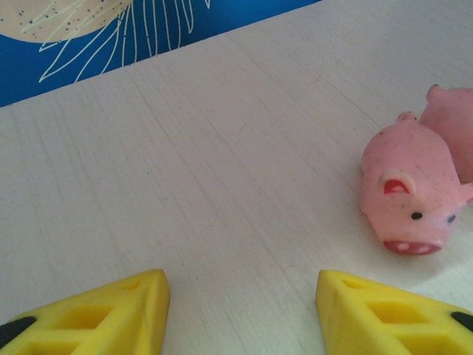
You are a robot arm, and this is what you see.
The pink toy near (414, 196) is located 6.1 centimeters from the end effector's fingertips.
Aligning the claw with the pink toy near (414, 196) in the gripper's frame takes 5.3 centimeters right and 2.8 centimeters up.
